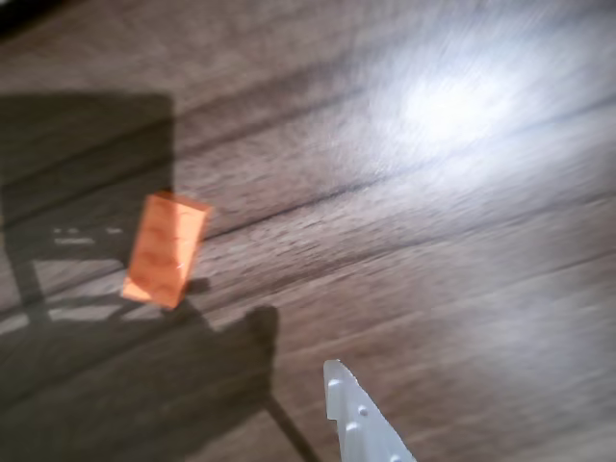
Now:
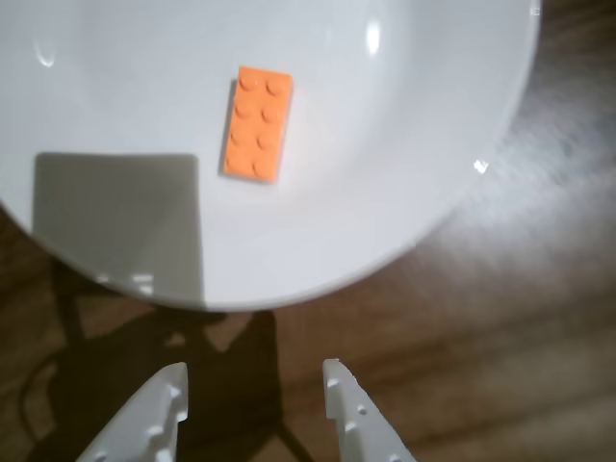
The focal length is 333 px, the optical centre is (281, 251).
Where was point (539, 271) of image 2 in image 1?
[288, 27]
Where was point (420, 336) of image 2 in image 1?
[163, 121]
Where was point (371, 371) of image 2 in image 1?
[113, 170]
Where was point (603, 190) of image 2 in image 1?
out of view
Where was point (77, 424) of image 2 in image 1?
out of view
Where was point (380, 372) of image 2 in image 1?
[124, 170]
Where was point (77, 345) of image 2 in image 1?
out of view
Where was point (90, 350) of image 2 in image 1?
out of view
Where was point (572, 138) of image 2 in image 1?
out of view
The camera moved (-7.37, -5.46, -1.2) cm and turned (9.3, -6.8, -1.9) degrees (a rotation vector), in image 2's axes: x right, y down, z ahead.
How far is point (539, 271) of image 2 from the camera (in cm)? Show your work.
In image 1: (288, 27)
Lens distortion: small
Corrected for the turn = (288, 27) rotated by (-9.3, 6.8, 1.9) degrees = (332, 98)
Parallax in x = 332 - 539 = -207 px
Pixels from centre = 332 - 281 = 51 px
Depth = (focal length * move right - pixels from centre * move ahead) / parallax = (333 * (-7.37) - 51 * (-1.2)) / (-207) = (-2454.21 - (-61.2)) / (-207) = -2393.01 / (-207) = 11.6 cm
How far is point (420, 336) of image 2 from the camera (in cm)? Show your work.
In image 1: (163, 121)
Lens distortion: small
Corrected for the turn = (163, 121) rotated by (-9.3, 6.8, 1.9) degrees = (213, 180)
Parallax in x = 213 - 420 = -207 px
Pixels from centre = 213 - 281 = -68 px
Depth = (focal length * move right - pixels from centre * move ahead) / parallax = (333 * (-7.37) - (-68) * (-1.2)) / (-207) = (-2454.21 - 81.6) / (-207) = -2535.81 / (-207) = 12.3 cm
